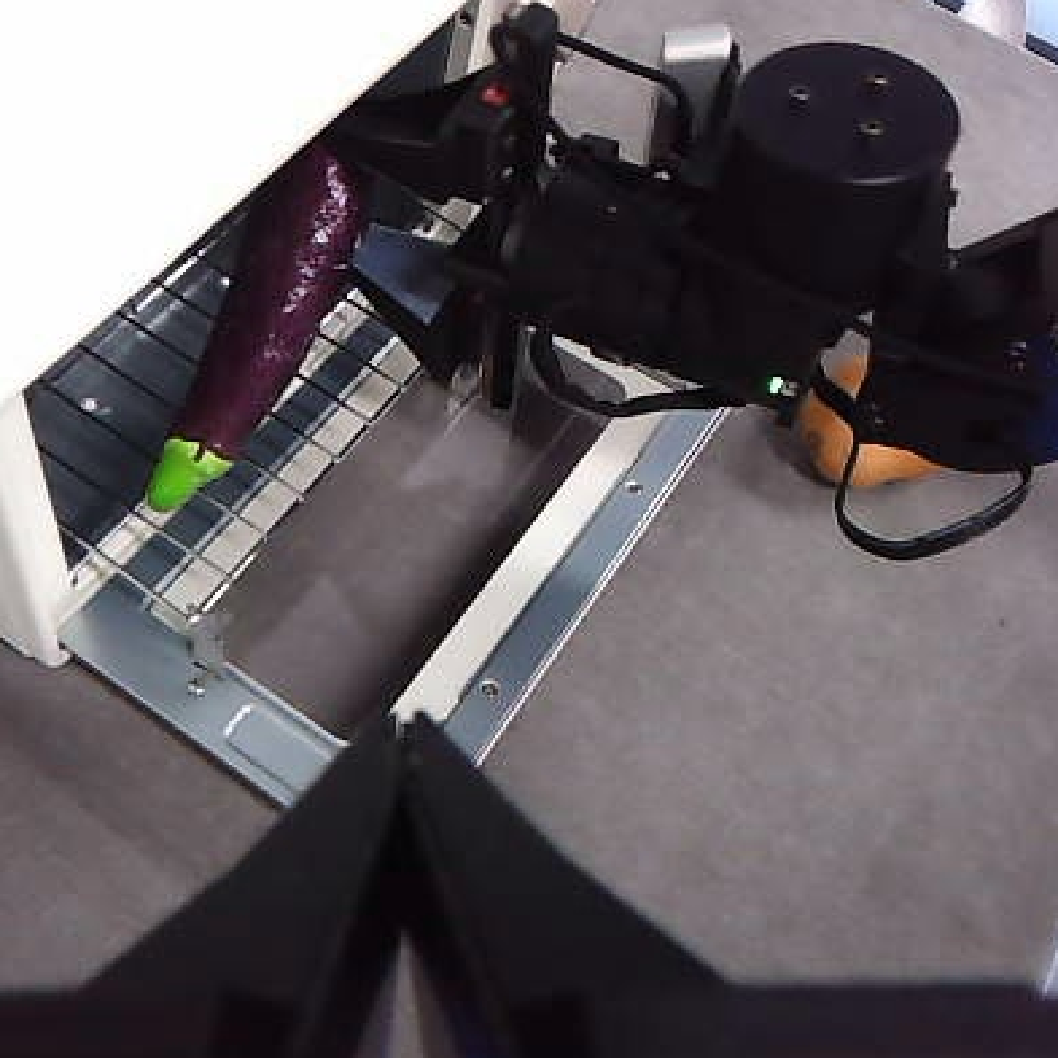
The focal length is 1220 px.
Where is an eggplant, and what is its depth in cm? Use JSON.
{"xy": [305, 216], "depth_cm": 46.4}
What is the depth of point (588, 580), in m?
0.51
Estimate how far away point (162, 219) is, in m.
0.37
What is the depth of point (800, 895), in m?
0.49
